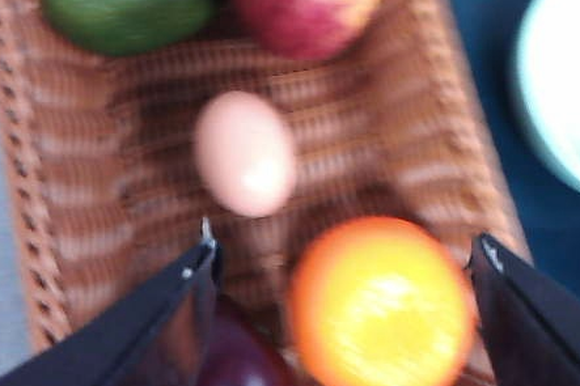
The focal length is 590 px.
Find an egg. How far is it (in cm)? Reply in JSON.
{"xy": [244, 144], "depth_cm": 26.5}
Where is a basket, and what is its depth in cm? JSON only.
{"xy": [109, 196], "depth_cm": 28.0}
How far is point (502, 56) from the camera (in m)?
0.357
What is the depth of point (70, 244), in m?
0.242
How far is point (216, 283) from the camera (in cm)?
12.3
